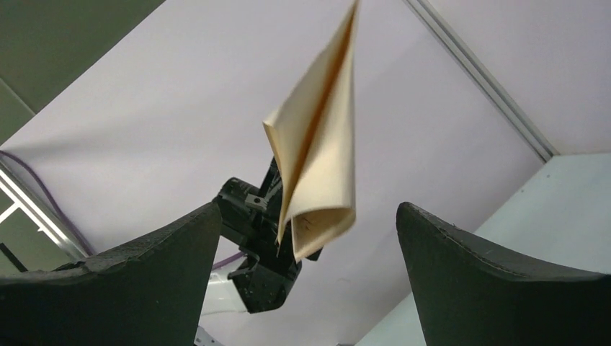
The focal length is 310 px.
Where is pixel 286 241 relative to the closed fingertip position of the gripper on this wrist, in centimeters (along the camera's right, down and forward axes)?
(-2.4, 5.8, 20.1)

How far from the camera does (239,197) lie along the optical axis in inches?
14.14

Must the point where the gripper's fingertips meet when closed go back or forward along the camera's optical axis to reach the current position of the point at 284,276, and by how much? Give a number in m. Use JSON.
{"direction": "forward", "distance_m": 0.211}

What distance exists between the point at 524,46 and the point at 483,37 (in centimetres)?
9.9

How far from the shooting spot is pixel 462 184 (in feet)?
2.615

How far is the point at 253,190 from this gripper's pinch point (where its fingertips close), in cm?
22.9

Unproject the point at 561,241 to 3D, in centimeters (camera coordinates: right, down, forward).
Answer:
(44.6, 11.7, 53.8)

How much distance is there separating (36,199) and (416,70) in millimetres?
981

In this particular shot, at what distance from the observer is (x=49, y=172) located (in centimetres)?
74.4

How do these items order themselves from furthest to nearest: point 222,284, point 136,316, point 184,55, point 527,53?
point 184,55, point 527,53, point 222,284, point 136,316

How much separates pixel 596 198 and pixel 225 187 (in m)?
0.652

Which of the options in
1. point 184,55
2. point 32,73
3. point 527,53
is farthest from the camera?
point 32,73

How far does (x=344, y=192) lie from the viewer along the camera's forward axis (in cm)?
11.4

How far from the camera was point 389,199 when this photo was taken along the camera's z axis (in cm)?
78.8

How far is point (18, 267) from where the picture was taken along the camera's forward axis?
1.926 feet

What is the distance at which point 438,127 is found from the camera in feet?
2.608

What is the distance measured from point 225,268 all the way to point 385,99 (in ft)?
1.898

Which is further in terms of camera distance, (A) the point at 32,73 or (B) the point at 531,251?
(A) the point at 32,73

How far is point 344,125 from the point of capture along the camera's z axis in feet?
0.389

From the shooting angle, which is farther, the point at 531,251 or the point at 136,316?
the point at 531,251

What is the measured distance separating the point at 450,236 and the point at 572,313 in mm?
47

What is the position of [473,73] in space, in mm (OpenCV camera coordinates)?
(425, -259, 792)

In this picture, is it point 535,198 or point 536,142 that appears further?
point 536,142

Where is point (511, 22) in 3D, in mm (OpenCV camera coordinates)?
(417, -311, 629)

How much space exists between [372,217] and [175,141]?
20.52 inches

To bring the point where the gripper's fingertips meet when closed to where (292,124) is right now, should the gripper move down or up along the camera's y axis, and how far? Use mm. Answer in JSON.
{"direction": "up", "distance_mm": 36}

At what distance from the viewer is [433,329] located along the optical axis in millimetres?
105
